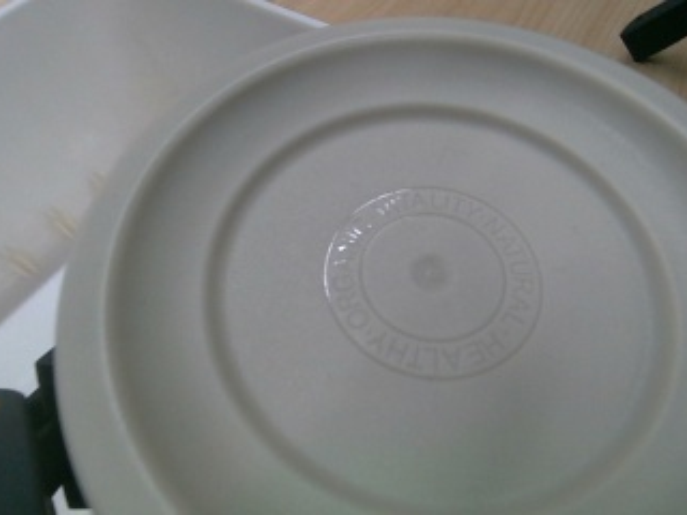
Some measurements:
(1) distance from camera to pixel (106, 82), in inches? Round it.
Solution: Maybe 8 inches.
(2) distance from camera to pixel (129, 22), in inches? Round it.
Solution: Maybe 8 inches.
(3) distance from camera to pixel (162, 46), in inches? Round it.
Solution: Maybe 8 inches.
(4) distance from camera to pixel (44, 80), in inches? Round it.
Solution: Maybe 7 inches.
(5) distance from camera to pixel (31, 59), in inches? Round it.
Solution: Maybe 7 inches.
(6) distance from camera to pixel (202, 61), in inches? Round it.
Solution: Maybe 8 inches.
